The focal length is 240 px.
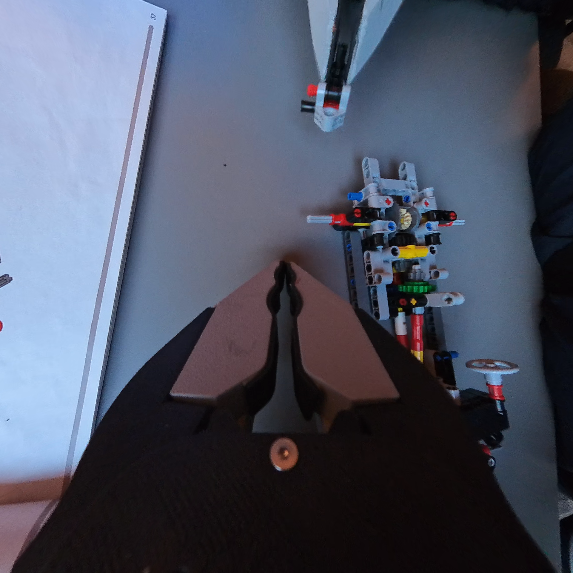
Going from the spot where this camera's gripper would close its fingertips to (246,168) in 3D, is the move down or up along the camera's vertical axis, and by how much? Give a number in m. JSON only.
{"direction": "up", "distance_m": 0.060}

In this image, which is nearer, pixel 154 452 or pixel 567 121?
pixel 154 452

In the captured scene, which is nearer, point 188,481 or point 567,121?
point 188,481

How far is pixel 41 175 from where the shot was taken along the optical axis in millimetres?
116

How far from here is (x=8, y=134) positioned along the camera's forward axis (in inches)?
4.46

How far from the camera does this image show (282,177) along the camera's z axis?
0.528 feet

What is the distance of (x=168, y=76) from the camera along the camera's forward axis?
14.3 centimetres

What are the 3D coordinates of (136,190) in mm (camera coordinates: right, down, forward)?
(-81, -52, 130)

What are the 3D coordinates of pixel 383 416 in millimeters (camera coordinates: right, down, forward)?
(24, 33, 60)

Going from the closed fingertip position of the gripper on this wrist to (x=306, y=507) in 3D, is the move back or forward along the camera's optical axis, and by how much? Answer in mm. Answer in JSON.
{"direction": "back", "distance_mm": 109}

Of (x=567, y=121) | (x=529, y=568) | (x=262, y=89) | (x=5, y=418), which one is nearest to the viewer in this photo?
(x=529, y=568)

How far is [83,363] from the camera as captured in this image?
11.5 centimetres

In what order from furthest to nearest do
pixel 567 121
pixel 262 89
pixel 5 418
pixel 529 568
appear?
pixel 567 121, pixel 262 89, pixel 5 418, pixel 529 568

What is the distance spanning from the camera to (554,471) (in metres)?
0.219

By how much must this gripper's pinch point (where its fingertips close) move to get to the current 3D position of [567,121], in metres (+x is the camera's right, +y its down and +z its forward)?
(0.243, -0.128, 0.056)

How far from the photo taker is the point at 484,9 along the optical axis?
24.8 centimetres

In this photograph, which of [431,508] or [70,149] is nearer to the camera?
[431,508]

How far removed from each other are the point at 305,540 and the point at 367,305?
142 millimetres

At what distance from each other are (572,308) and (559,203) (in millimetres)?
93

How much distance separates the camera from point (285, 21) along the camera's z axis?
6.75 inches

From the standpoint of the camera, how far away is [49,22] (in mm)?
123

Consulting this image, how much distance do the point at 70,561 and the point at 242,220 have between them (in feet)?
0.460

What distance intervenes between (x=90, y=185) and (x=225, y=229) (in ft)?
0.226

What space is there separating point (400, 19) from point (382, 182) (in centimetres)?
17.0

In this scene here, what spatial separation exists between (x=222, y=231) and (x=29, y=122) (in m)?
0.102

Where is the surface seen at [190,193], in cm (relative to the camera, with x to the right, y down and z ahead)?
(-5.6, -5.5, 14.1)

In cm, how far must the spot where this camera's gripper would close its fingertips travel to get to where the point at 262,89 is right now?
11.9
